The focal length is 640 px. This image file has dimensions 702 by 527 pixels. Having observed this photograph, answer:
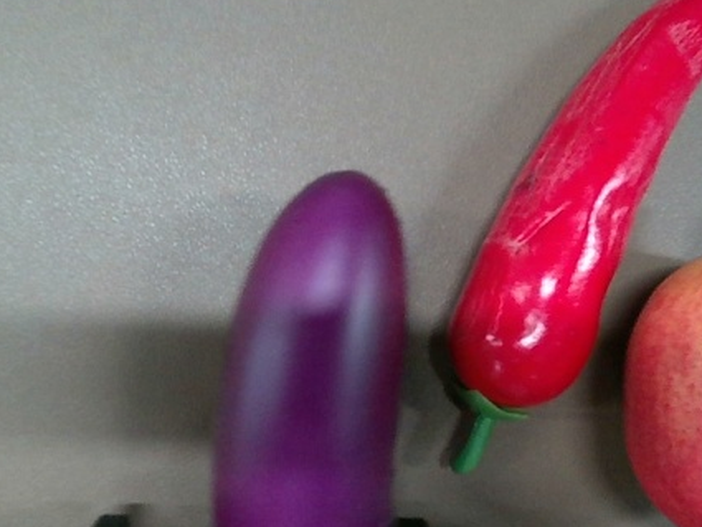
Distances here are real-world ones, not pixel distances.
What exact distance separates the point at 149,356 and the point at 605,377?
122mm

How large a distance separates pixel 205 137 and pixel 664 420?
0.407 feet

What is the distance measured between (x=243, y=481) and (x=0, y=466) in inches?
2.60

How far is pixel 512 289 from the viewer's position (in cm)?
15.1

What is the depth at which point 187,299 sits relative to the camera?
0.511 feet

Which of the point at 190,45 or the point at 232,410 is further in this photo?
the point at 190,45

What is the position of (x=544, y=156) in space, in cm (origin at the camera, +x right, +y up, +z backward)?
(4.7, 2.6, -16.2)

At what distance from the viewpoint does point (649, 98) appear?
15.7cm

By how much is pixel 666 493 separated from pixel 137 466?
12.3 cm

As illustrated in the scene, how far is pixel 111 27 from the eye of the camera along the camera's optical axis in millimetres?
153

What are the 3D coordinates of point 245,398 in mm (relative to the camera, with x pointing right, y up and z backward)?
(-22, -28, -128)

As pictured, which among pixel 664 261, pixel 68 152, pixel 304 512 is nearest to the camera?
pixel 304 512

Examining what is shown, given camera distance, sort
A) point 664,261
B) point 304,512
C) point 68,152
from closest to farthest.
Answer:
point 304,512, point 68,152, point 664,261

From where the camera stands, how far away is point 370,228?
5.42 inches

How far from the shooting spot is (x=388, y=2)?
0.551 feet

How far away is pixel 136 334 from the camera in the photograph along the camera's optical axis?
15.3cm

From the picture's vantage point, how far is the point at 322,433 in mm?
126

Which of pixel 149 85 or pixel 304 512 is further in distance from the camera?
pixel 149 85

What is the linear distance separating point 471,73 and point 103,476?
5.46 inches

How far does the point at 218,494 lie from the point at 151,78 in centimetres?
9.9

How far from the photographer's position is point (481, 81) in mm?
173

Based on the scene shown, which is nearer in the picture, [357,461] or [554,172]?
[357,461]

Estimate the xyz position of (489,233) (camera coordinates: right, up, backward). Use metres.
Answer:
(0.034, 0.007, -0.164)
